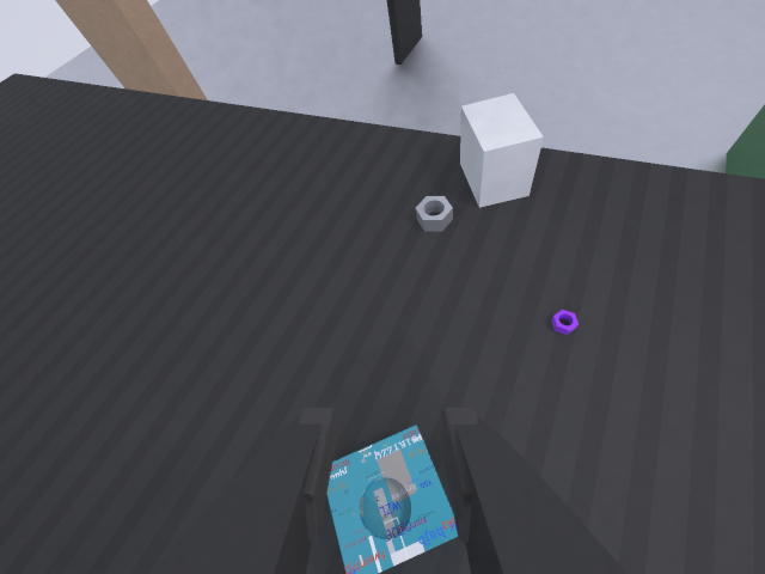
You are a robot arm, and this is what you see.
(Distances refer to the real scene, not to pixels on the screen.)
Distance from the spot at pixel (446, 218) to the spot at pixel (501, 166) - 7 cm
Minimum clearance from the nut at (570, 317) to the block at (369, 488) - 13 cm
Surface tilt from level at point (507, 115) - 0°
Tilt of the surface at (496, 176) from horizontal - 90°
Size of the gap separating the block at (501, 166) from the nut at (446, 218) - 3 cm
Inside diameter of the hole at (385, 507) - 3 cm
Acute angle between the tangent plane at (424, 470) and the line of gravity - 90°
